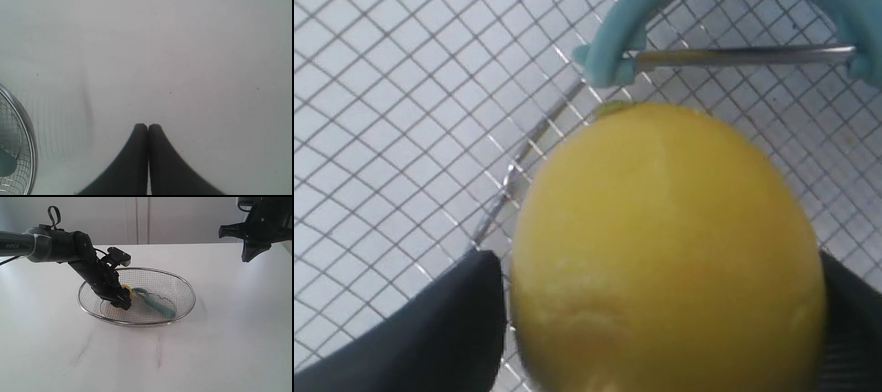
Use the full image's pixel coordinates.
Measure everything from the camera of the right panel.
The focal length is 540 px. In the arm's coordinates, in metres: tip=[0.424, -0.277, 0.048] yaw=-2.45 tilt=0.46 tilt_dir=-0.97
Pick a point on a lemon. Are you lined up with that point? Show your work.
Lemon: pixel (666, 269)
Where the gripper would land: (649, 289)
Gap right in the image ≈ 0.001 m
Gap up in the image ≈ 0.008 m
Image right, in the arm's axes = (cos(yaw), sin(yaw)) = (cos(-2.45), sin(-2.45)) = (-0.770, -0.638)
Image up, in the arm's axes = (-sin(yaw), cos(yaw)) = (0.638, -0.770)
Move = gap right × image right + gap up × image up = 0.001 × (-0.770, -0.638) + 0.008 × (0.638, -0.770) = (0.004, -0.007) m
Target = tip + move = (0.424, -0.277) + (0.004, -0.007) = (0.428, -0.284) m
Length of the move = √(0.004² + (-0.007)²) = 0.008 m
Lined up (within 0.02 m)? 0.008 < 0.02, so yes
